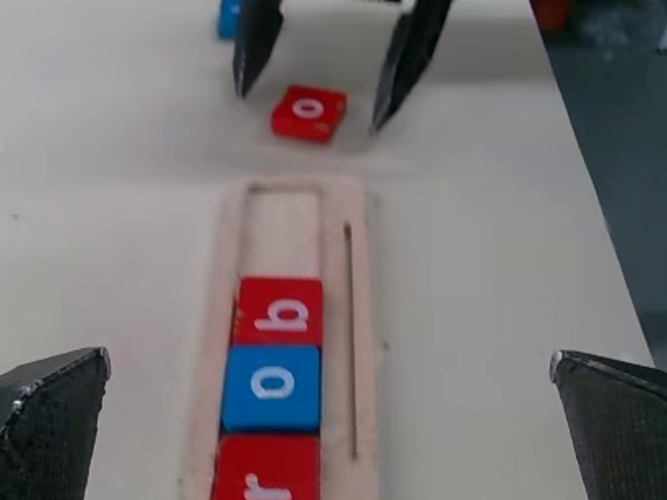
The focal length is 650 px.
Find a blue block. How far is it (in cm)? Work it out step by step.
Location: (269, 378)
Opposite edges: (225, 388), (319, 388)
Apparent span = 319 - 225 = 94 px
Real span ≈ 3.0 cm
Depth = focal length × real span / apparent span = 650 × 3.0 / 94 = 20.7 cm
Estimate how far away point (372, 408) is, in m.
0.207
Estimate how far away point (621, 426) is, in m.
0.084
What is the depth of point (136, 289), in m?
0.243
